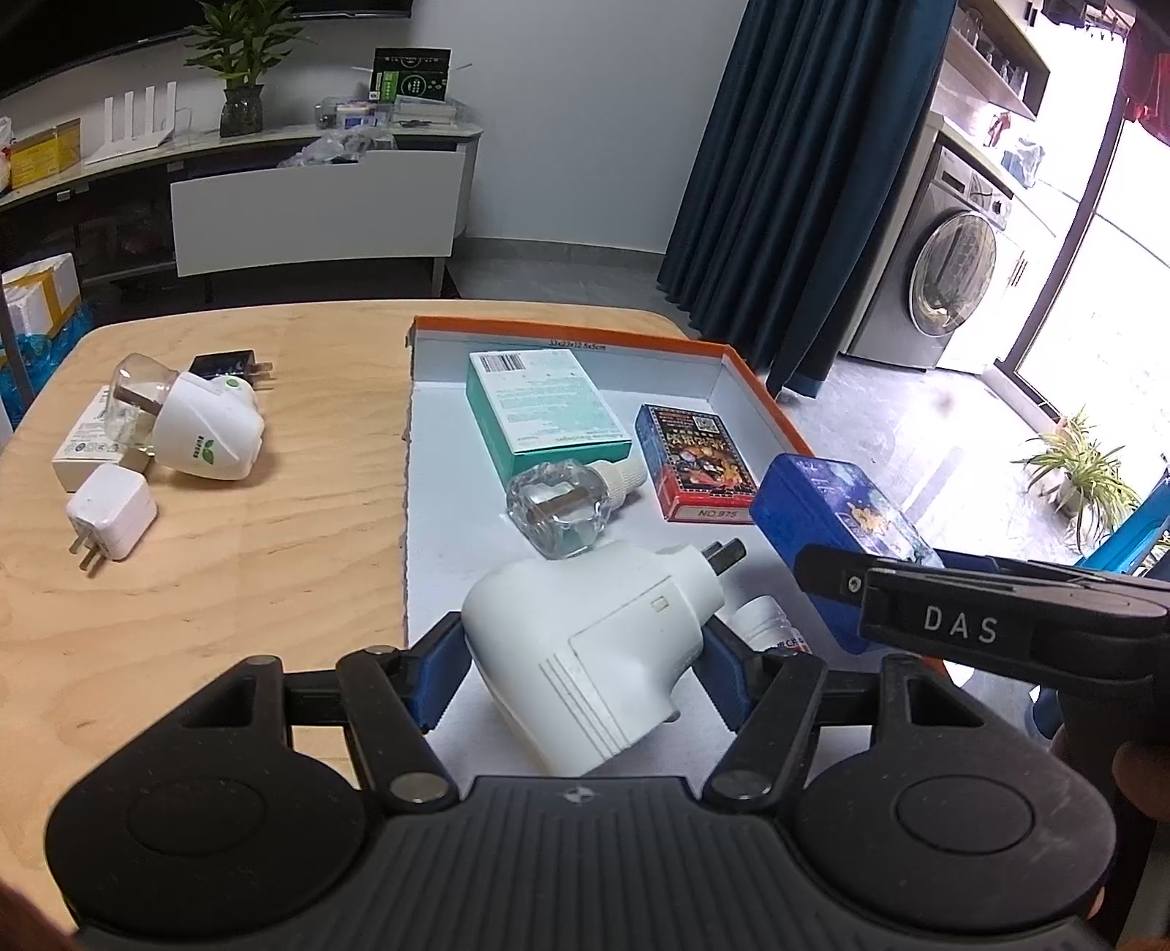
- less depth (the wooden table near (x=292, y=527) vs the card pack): the wooden table
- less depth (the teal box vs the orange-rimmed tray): the teal box
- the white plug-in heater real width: 2.5 inches
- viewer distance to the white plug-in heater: 4.6 inches
